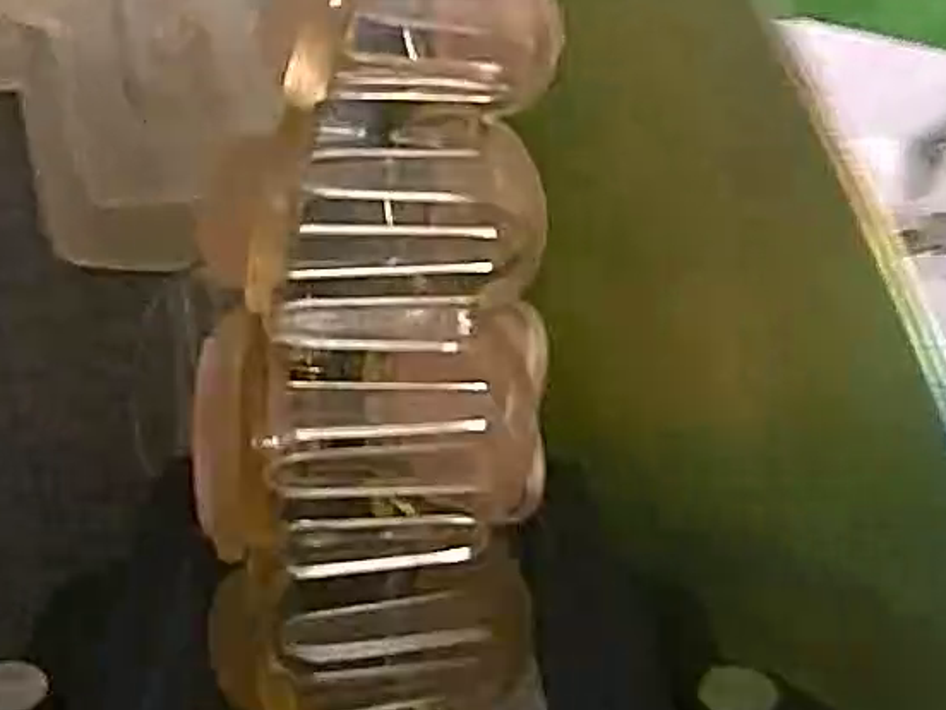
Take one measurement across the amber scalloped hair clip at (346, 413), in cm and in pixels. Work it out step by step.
Physical span ≈ 3.5 cm
Opposite edges: (194, 410), (541, 417)
Span in pixels = √((541 - 194)² + (417 - 410)²) = 347 px
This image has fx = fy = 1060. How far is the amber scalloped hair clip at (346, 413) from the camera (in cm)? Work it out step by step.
Depth = focal length · physical span / span in pixels = 1060 · 3.5 / 347 = 10.7 cm
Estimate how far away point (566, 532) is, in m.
0.102
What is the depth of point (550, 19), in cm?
10.8
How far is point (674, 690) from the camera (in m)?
0.080
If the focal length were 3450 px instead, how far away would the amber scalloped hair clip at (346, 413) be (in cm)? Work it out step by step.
Depth = focal length · physical span / span in pixels = 3450 · 3.5 / 347 = 34.8 cm
